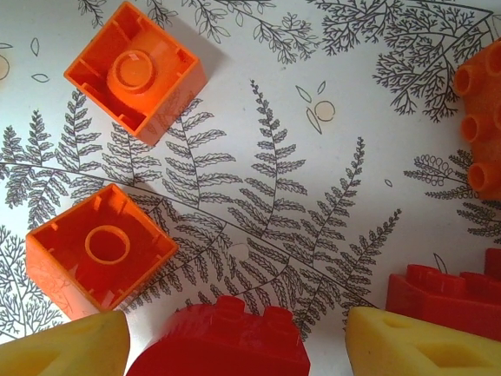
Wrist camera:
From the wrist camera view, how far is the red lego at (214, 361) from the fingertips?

approximately 1.1 centimetres

